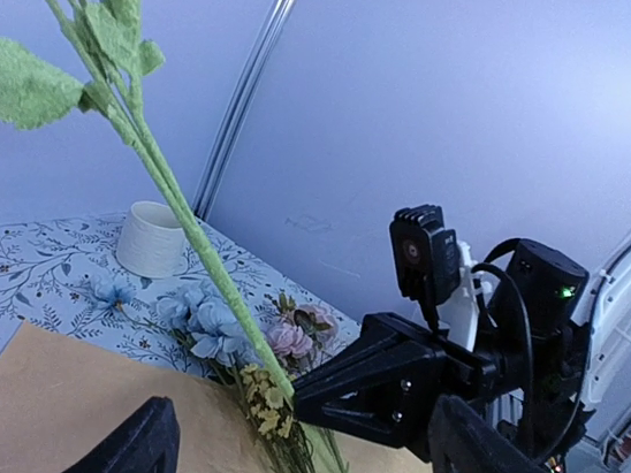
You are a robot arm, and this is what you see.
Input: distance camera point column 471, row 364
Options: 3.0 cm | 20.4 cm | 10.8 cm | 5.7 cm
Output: 20.4 cm
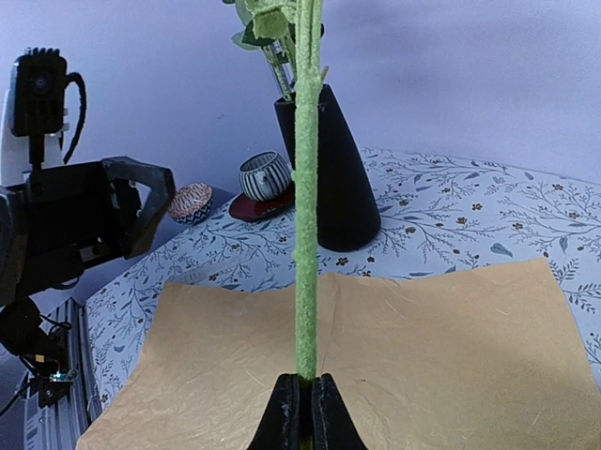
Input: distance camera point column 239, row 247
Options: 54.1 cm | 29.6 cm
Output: 54.1 cm
